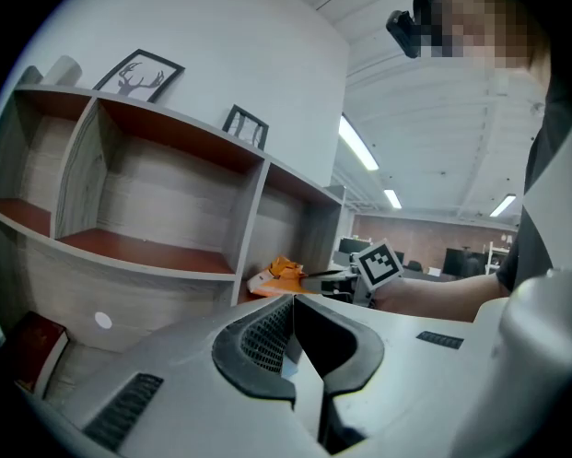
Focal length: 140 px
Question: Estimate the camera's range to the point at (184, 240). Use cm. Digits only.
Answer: 27.0

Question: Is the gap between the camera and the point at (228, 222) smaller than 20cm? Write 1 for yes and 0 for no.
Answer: 0

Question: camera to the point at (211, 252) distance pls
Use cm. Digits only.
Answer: 30.3

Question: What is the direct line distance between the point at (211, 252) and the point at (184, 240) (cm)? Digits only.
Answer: 6.5

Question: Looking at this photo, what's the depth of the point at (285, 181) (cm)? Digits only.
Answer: 31.0

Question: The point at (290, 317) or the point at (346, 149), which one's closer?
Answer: point at (290, 317)

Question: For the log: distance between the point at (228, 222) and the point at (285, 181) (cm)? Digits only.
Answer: 16.4

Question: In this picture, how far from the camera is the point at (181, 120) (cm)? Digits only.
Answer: 13.8

